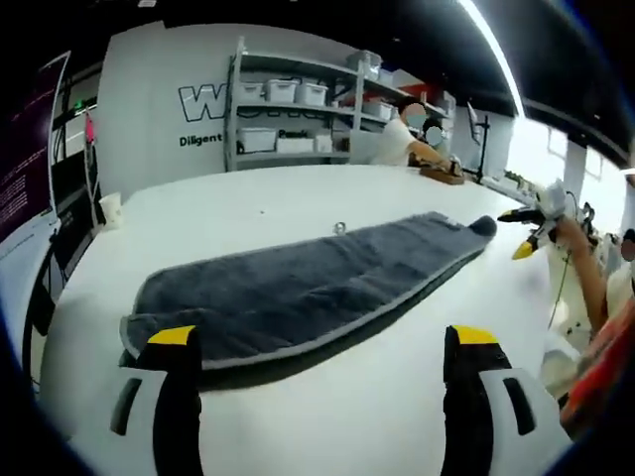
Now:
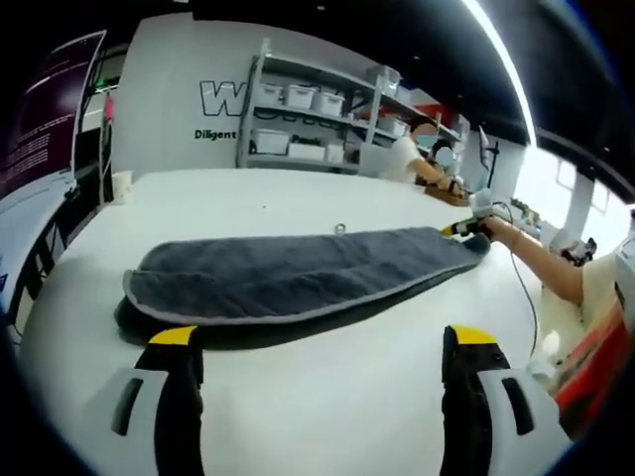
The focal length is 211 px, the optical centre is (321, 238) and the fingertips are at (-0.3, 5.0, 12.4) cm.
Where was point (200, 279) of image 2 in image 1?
[202, 316]
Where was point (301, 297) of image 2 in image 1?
[314, 320]
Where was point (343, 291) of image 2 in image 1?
[358, 305]
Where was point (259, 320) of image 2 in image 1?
[273, 356]
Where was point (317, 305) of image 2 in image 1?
[333, 326]
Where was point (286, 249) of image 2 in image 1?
[287, 261]
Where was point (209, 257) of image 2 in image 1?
[208, 283]
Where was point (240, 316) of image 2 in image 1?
[252, 355]
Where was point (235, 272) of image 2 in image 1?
[237, 297]
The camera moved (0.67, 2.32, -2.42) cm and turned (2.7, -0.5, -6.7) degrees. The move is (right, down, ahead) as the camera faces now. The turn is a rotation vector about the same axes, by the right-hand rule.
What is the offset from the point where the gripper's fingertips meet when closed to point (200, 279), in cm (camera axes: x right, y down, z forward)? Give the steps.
In image 1: (202, 316)
Lens distortion: too large to triangulate
Depth ~ 18.9 cm
Right of the camera ~ -12.5 cm
Down from the camera ~ 4.3 cm
Offset = (right, down, depth) - fingertips = (-12.5, 4.3, 18.9) - (-0.3, 5.0, 12.4) = (-12.2, -0.7, 6.5) cm
Between the fingers? no
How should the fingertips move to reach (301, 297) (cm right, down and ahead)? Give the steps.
In image 1: (314, 320)
Lens distortion: small
Corrected for the turn = (314, 320) rotated by (-2.7, 0.5, 6.7) degrees = (305, 330)
Parallax in y = 330 - 297 = 33 px
Pixels from centre = 330 - 238 = 92 px
Depth = (focal length * move down - pixels from centre * move ahead) / parallax = (211 * 2.32 - 92 * (-2.42)) / 33 = (489.52 - (-222.64)) / 33 = 712.16 / 33 = 21.6 cm
Right of the camera ~ -2.2 cm
Down from the camera ~ 6.3 cm
Offset = (right, down, depth) - fingertips = (-2.2, 6.3, 21.6) - (-0.3, 5.0, 12.4) = (-1.9, 1.3, 9.2) cm
Between the fingers? no
